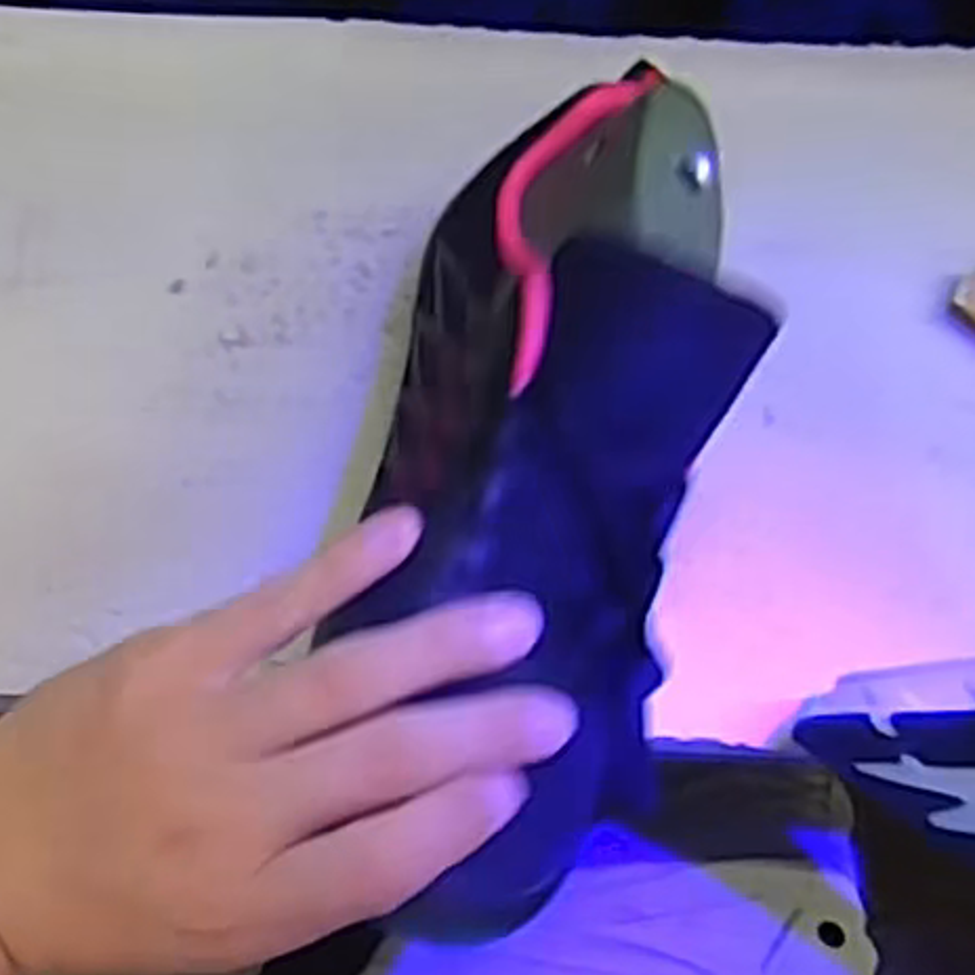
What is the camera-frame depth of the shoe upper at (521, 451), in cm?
36.5
